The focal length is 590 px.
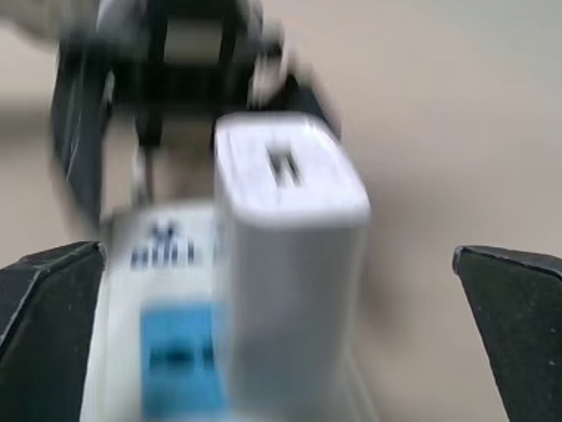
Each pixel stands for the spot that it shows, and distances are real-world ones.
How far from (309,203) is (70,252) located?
1.48 inches

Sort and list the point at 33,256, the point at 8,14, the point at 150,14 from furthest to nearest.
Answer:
the point at 8,14 → the point at 150,14 → the point at 33,256

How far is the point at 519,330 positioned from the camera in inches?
3.44

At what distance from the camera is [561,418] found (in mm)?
78

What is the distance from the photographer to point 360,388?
115mm

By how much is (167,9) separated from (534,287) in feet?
0.461

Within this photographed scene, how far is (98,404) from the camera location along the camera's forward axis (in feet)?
0.359

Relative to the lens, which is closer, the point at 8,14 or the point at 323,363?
the point at 323,363

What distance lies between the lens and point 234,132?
0.112 meters

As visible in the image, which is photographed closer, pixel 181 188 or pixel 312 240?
pixel 312 240

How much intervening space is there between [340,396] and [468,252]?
37mm

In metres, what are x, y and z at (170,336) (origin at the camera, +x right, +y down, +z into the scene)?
(-0.024, 0.027, 0.123)

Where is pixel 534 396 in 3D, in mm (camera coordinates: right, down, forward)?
(35, 26, 83)

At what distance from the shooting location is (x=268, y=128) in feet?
0.372

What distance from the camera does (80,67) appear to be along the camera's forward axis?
17.7cm

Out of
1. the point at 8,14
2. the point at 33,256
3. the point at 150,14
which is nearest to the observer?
the point at 33,256

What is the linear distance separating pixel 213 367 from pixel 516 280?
0.060 metres

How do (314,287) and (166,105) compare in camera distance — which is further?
(166,105)

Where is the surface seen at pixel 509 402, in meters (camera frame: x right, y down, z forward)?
(0.034, 0.029, 0.091)

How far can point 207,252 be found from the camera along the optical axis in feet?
0.478

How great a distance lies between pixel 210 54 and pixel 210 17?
0.040ft

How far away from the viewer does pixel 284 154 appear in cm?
10.5

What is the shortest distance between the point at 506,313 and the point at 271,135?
0.051 m
